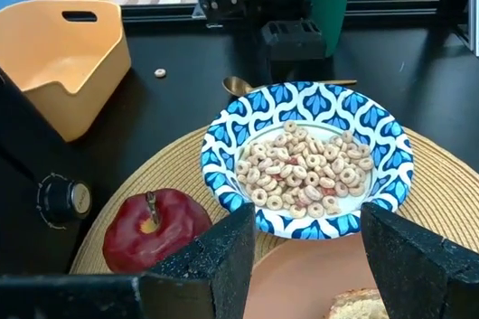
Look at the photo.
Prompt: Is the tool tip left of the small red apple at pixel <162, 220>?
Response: No

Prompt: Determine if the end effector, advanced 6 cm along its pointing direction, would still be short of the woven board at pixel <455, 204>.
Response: Yes

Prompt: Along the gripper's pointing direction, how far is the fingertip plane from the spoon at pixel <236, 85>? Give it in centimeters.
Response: Approx. 29 cm

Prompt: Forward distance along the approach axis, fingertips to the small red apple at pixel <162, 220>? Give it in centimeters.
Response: Approx. 5 cm

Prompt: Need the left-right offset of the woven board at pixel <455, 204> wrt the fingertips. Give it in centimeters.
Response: Right by 15 cm

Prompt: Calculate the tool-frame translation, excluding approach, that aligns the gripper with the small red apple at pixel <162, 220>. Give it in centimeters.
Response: Left by 8 cm; down by 3 cm

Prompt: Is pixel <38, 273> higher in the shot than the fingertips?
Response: No

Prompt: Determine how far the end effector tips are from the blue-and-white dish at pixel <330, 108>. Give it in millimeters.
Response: Approx. 224 mm

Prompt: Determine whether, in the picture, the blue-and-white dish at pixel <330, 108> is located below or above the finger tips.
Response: Above

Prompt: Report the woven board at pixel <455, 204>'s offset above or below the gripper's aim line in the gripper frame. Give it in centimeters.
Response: Down by 7 cm

